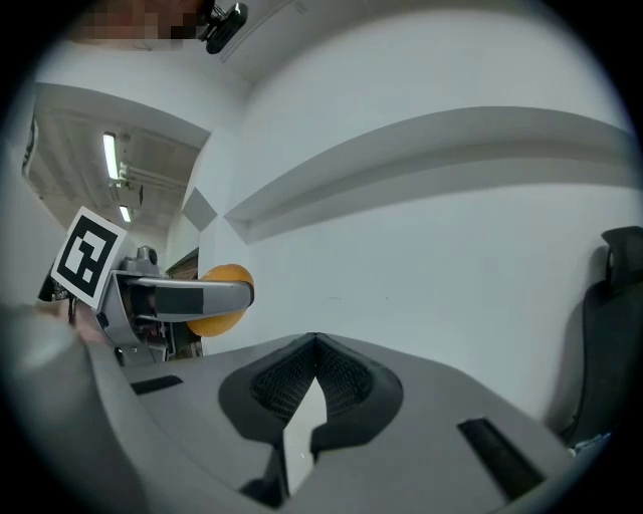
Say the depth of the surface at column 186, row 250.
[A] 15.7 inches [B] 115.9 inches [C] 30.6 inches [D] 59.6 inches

D

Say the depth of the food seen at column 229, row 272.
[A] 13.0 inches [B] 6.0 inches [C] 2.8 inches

B

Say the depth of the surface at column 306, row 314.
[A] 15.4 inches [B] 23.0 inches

B

